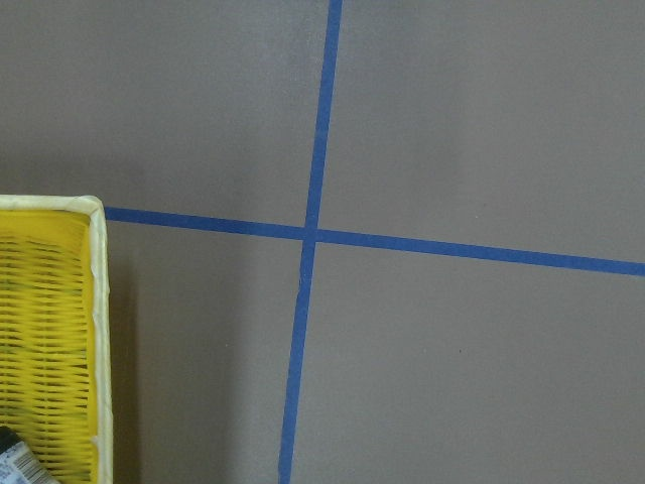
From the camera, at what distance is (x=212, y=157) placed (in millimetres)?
357

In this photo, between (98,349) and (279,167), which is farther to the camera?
(279,167)

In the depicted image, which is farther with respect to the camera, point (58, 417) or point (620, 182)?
point (620, 182)

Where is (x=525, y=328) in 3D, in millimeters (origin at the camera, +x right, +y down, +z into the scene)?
(161, 70, 368)

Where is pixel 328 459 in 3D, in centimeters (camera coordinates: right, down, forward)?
(0.4, 17.0, 36.0)

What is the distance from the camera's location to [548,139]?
1.212ft

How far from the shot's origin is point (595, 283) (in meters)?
0.371

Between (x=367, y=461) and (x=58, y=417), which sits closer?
(x=58, y=417)

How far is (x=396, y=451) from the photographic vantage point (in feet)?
1.190

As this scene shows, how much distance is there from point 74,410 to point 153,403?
2.11 inches

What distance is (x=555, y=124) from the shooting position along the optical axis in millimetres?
370

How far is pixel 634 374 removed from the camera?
1.218 ft

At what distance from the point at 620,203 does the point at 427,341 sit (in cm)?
19.1

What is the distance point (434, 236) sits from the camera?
36.6 cm

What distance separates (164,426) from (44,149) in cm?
22.8

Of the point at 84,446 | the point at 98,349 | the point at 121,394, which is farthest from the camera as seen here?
the point at 121,394

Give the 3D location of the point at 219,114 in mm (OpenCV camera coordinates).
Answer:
(-80, -97, 358)

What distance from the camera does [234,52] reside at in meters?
0.359

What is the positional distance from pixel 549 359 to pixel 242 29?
353 millimetres

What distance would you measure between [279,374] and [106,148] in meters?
0.218

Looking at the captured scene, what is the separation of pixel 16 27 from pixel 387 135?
11.61 inches

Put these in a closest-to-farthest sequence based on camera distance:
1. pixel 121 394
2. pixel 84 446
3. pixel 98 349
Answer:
pixel 98 349 < pixel 84 446 < pixel 121 394

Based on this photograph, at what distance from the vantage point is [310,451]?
1.178ft
